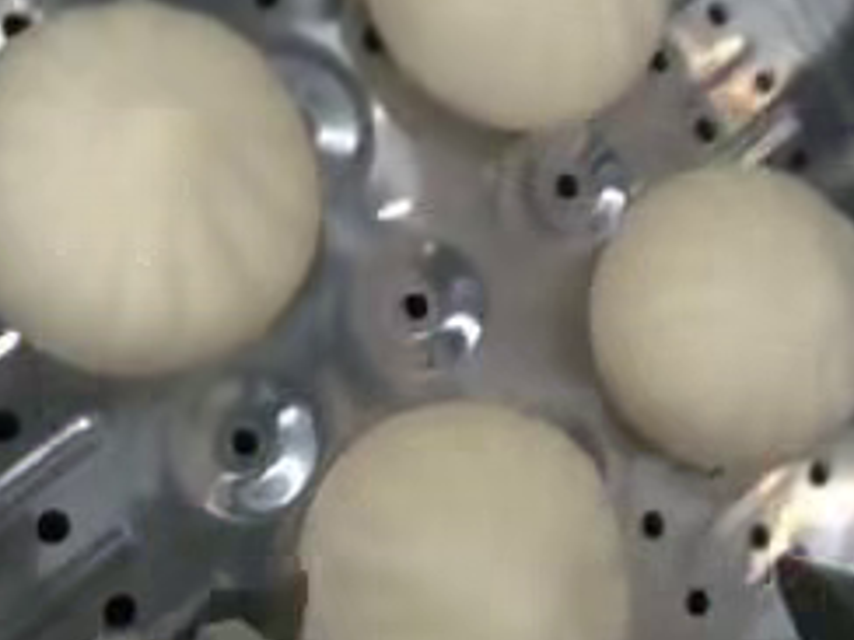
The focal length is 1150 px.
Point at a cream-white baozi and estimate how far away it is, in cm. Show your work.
Pixel: (127, 162)
Endpoints: (49, 21), (216, 356)
Size in pixels = sqrt((216 - 49)^2 + (356 - 21)^2) = 374 px
Actual size ≈ 6.8 cm
Depth = focal length * actual size / size in pixels = 1150 * 6.8 / 374 = 20.9 cm
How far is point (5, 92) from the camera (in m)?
0.202
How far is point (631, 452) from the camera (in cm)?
27.7
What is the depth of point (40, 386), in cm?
24.2
